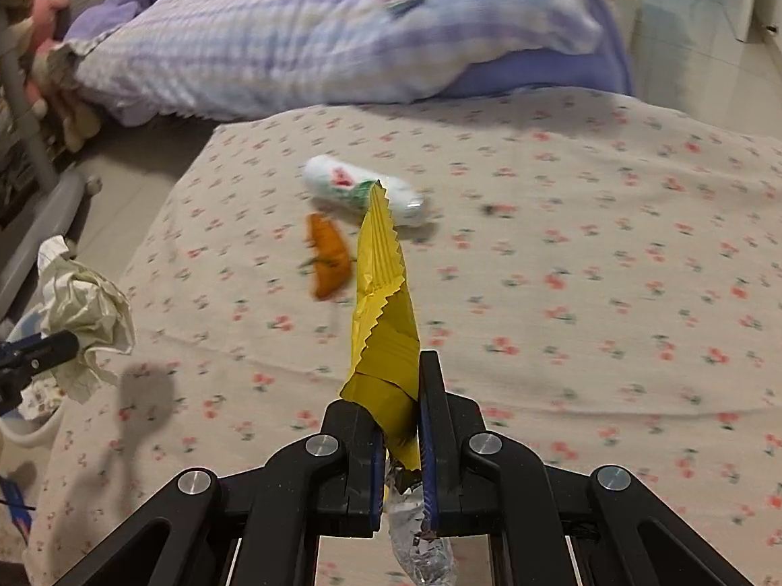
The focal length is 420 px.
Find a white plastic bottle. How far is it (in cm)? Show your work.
Location: (337, 182)
Opposite edges: (359, 211), (372, 172)
Apparent span = √((372 − 359)² + (211 − 172)²) = 41 px
Actual span ≈ 3.2 cm
Distance from the camera = focal length × actual span / apparent span = 420 × 3.2 / 41 = 32.8 cm
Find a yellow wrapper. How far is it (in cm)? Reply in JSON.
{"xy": [382, 382], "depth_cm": 8.6}
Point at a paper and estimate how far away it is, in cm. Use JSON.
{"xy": [79, 300], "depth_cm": 20.1}
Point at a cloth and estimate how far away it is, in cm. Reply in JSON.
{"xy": [648, 288], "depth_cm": 25.4}
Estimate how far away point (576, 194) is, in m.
0.314
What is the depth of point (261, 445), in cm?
22.9
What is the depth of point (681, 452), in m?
0.183
